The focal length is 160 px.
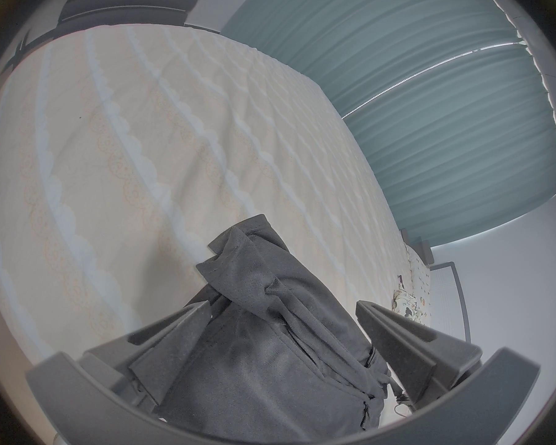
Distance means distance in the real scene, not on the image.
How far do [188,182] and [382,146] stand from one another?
159.3 centimetres

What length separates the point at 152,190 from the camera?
0.11 m

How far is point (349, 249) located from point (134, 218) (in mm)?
360

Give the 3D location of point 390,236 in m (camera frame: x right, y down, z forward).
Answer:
(0.606, 0.074, 0.751)

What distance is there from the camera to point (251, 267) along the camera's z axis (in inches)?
5.44

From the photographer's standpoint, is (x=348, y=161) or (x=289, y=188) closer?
(x=289, y=188)

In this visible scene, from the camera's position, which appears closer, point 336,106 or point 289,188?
point 289,188

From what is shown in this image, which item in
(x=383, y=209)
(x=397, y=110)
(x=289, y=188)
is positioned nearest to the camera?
(x=289, y=188)

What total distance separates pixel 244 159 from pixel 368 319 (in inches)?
8.13

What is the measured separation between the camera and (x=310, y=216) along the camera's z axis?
0.26 metres

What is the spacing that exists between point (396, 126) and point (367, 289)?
1435 mm

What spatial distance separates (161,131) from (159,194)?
7.2 cm

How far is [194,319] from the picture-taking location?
0.07 m

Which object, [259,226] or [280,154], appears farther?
[280,154]

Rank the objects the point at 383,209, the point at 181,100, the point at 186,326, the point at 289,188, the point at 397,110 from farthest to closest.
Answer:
the point at 397,110 > the point at 383,209 > the point at 289,188 > the point at 181,100 > the point at 186,326

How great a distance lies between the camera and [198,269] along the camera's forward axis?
12.2 cm

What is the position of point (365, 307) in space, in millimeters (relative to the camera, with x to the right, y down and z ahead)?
(51, 50, 79)

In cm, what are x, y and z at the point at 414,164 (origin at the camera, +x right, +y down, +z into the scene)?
(123.1, -53.3, 112.8)

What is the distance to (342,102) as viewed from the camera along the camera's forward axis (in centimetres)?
113.2

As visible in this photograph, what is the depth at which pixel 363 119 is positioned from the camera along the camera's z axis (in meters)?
1.13

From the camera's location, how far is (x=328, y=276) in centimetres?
24.6

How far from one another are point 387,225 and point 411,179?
2.861 ft

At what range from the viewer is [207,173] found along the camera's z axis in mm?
151
